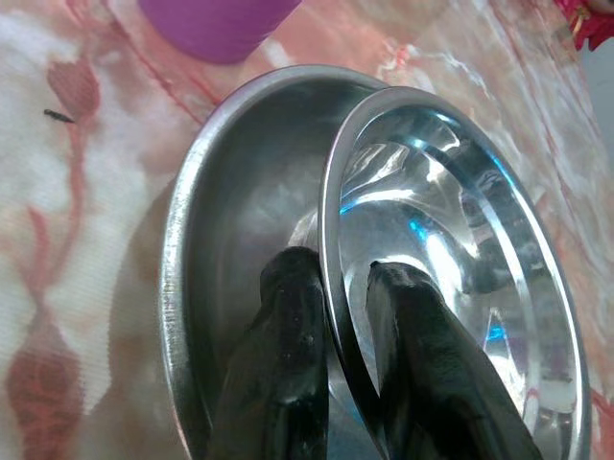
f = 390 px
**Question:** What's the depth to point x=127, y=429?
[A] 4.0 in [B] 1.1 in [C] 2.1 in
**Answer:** [A] 4.0 in

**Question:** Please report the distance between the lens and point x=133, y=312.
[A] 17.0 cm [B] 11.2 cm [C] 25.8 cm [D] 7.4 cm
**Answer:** [B] 11.2 cm

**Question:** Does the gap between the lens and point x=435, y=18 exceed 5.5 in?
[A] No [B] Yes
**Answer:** [B] Yes

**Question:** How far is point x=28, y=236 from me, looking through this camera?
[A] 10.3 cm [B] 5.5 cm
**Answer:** [A] 10.3 cm

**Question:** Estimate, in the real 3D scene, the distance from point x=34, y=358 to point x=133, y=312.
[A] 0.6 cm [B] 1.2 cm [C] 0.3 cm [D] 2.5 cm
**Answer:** [D] 2.5 cm

